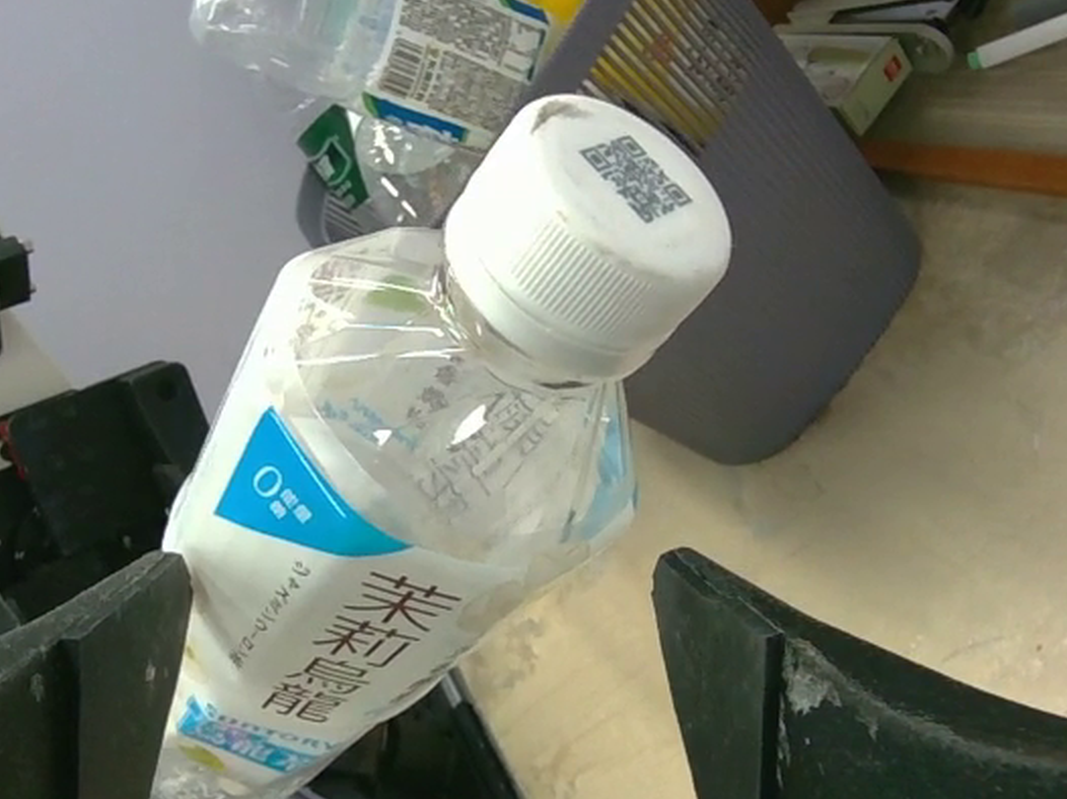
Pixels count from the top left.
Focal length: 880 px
To put the bottle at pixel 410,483 where the white cap at pixel 583,226 is, should it go right or left in the photo?
Answer: Right
For moving the white cap at pixel 583,226 to the bottle, state the direction in the image: up or down.
Answer: Down
Is the white cap at pixel 583,226 wider than a width of 2 inches? (Y/N)
Answer: N
